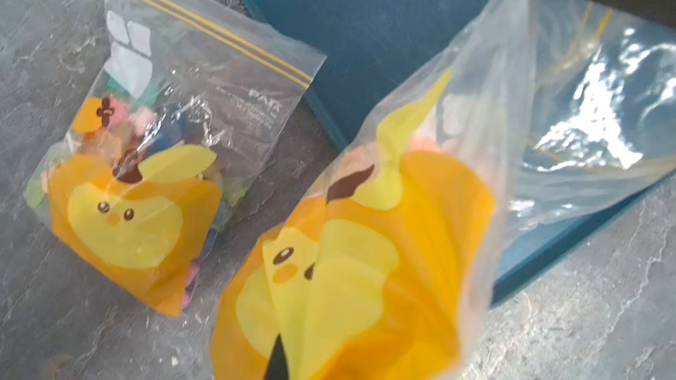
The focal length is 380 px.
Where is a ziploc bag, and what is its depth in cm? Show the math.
Position in the image: (139, 184)
Edges: (80, 255), (222, 6)
Size in pixels = √((222 − 80)² + (255 − 6)²) = 287 px
True size ≈ 19.4 cm
Depth = focal length × true size / size in pixels = 380 × 19.4 / 287 = 25.7 cm
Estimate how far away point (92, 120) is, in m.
0.282
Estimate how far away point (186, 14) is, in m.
0.266
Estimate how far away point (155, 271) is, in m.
0.255
